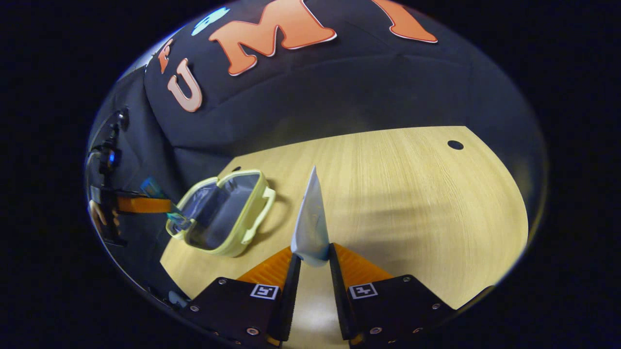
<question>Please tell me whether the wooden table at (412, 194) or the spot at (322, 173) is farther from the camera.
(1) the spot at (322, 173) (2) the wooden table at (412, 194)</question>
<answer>1</answer>
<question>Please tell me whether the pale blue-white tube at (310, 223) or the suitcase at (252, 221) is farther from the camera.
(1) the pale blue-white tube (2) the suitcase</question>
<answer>2</answer>
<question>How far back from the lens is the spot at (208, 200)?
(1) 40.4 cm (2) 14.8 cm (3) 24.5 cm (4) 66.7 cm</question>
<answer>1</answer>
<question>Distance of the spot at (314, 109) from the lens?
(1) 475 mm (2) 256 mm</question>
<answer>1</answer>
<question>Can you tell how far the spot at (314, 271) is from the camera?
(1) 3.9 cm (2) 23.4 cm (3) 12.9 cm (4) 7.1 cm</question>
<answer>2</answer>
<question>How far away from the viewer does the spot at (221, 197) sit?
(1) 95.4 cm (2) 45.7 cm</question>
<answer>2</answer>
